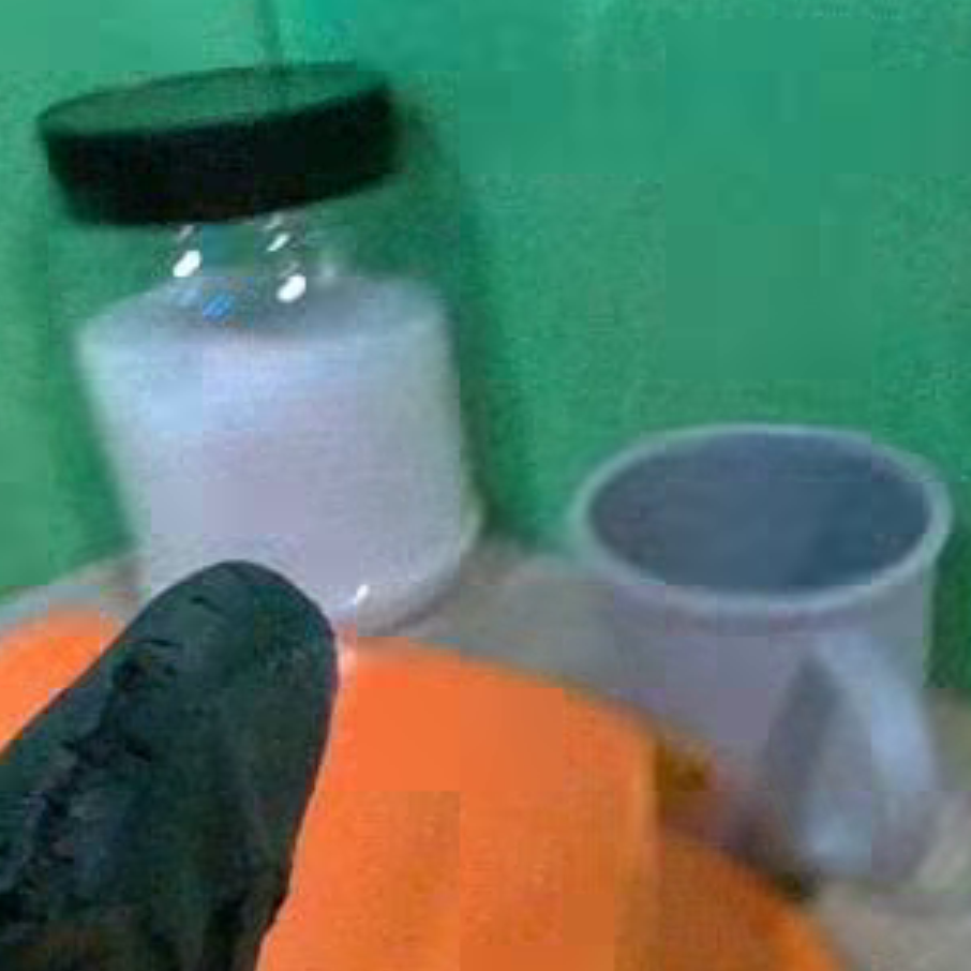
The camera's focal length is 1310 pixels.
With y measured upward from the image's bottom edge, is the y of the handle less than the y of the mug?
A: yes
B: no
A
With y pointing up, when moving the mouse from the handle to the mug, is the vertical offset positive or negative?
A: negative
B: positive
B
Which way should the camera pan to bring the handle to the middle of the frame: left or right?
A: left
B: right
B
